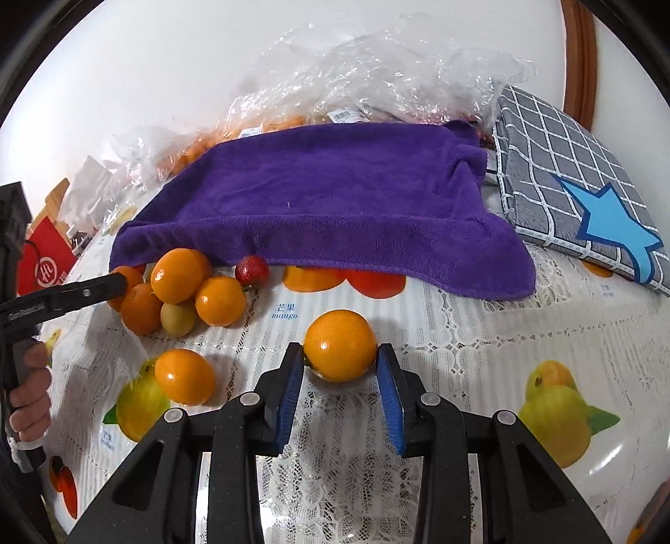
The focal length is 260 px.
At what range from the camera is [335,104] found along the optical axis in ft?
1.04

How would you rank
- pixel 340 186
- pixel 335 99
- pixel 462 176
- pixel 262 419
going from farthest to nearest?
pixel 335 99
pixel 340 186
pixel 462 176
pixel 262 419

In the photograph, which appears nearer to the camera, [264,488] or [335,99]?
[264,488]

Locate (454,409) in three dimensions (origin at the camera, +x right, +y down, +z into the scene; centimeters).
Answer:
(3.6, 3.9, 6.8)

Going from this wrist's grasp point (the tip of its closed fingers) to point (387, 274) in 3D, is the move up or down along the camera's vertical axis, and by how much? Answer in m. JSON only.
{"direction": "up", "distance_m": 0.043}

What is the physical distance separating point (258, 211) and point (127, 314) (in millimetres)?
147

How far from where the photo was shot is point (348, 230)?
150 mm

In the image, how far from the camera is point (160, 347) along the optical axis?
0.15 meters

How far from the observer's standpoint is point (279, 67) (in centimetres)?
31.2

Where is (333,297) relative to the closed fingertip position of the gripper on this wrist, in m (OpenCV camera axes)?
(-0.005, -0.029, 0.030)

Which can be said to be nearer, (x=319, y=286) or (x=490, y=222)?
(x=490, y=222)

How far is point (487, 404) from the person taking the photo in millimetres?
102

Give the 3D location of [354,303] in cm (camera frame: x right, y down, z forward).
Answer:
(0.9, 1.1, 15.4)

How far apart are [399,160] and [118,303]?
30.8 cm

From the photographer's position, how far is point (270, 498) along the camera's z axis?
0.09 meters

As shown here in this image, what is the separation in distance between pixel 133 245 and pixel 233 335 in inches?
6.78

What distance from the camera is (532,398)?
3.84 inches

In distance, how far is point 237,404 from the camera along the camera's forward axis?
0.07m

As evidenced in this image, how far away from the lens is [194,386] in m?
0.11

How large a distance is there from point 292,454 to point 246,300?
9.6cm

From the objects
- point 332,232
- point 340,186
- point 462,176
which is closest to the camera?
point 332,232

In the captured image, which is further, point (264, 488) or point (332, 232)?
point (332, 232)

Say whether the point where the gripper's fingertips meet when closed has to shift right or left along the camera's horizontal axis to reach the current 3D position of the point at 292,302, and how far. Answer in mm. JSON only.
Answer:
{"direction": "left", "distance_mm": 31}

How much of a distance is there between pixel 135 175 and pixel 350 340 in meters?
0.47

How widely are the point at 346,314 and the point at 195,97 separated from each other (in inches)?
22.59

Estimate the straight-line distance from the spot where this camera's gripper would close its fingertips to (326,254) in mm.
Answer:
67

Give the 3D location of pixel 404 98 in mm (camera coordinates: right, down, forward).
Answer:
(92, -266, 289)
